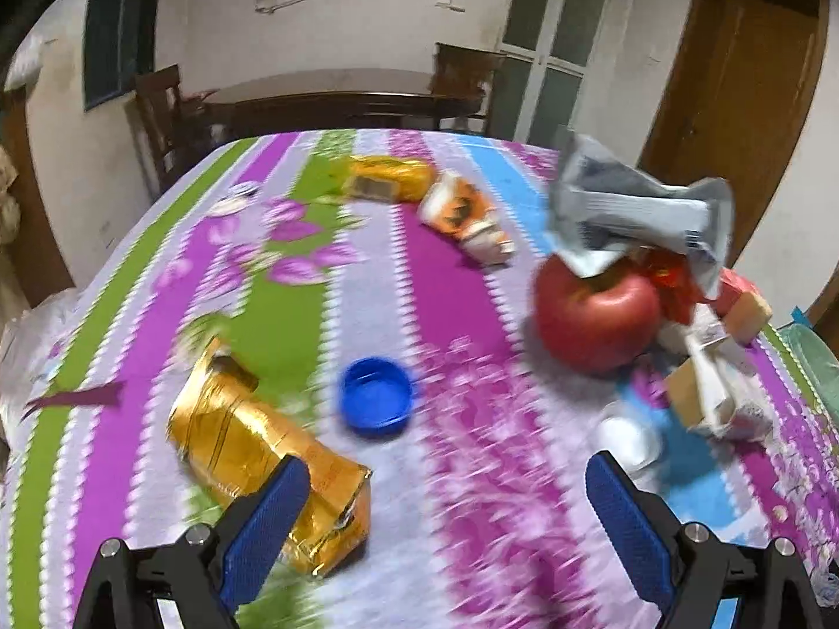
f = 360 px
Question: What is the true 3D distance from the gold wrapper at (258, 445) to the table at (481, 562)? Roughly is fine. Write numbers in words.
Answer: Ten centimetres.

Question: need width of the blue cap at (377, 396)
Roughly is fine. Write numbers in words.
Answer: Four centimetres.

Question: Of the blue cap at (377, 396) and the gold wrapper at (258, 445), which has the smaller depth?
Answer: The gold wrapper.

